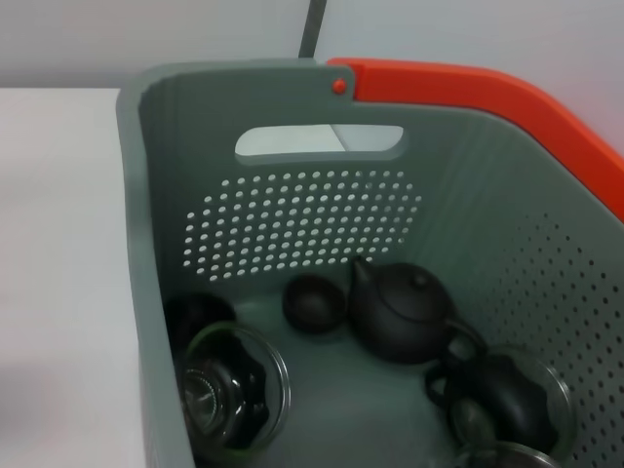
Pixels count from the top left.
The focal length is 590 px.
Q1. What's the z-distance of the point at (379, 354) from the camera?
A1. Approximately 16.2 inches.

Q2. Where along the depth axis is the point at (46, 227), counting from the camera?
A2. Approximately 17.8 inches.

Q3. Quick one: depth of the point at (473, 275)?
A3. Approximately 16.8 inches.

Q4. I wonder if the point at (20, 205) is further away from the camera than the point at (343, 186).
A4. Yes.

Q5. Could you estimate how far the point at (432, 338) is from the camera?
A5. Approximately 16.0 inches.

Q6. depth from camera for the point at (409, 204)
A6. Approximately 16.7 inches.

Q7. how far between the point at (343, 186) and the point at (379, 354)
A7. Approximately 4.7 inches.

